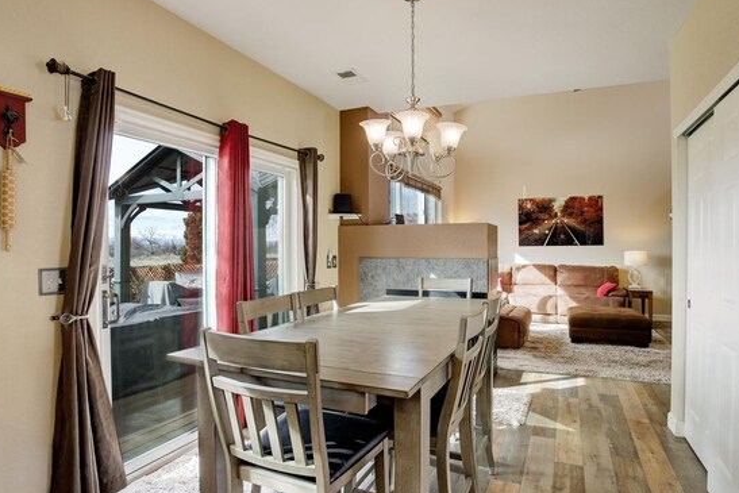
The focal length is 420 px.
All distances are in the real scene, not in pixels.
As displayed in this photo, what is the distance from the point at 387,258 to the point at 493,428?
2008 mm

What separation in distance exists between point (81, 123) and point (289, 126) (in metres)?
1.83

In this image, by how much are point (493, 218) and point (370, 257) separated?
13.8 feet

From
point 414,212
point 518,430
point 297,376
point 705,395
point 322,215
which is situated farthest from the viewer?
point 414,212

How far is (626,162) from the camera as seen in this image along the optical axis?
6.97 meters

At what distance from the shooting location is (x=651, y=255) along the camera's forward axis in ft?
22.1

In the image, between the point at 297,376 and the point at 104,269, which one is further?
the point at 104,269

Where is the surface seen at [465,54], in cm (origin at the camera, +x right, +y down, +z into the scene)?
(72, -143, 312)

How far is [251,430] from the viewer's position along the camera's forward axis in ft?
4.47

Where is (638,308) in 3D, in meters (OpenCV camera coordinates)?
(4.45, 1.03, 6.69)

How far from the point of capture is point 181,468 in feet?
8.23

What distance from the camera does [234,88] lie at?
10.3ft

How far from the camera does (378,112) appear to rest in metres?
4.65

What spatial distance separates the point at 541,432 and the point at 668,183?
5.87 m

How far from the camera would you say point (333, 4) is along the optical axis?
2.54 m

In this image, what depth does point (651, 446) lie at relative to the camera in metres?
2.54

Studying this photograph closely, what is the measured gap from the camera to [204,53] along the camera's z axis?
2.90 m

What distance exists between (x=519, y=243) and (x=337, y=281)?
443cm

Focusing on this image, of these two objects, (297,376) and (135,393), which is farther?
(135,393)

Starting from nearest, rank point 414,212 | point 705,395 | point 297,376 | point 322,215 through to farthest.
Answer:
point 297,376, point 705,395, point 322,215, point 414,212

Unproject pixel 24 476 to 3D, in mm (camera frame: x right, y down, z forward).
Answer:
(-1517, 1016, 1921)

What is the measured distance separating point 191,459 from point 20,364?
1.14m

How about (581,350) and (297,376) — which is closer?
(297,376)
